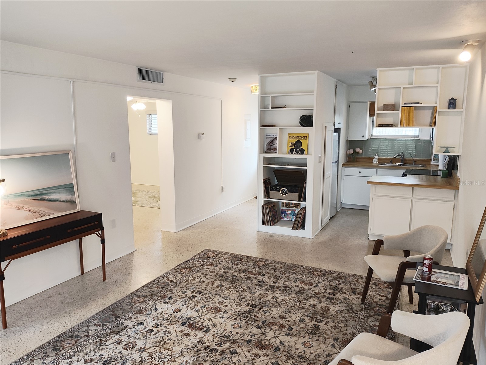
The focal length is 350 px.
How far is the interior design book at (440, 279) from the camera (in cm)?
234.1
